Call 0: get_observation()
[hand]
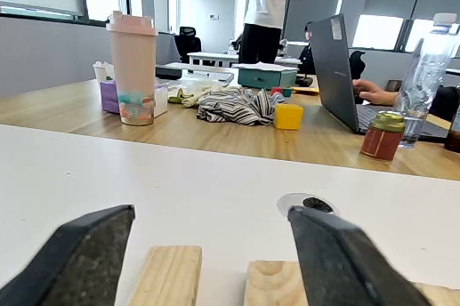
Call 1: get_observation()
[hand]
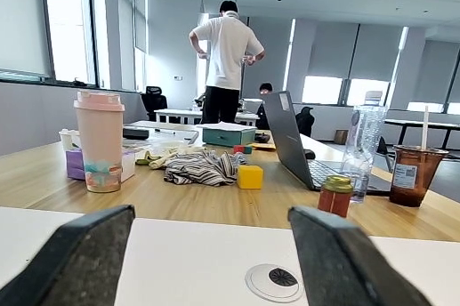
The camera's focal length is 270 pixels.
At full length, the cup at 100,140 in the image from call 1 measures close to 7 inches.
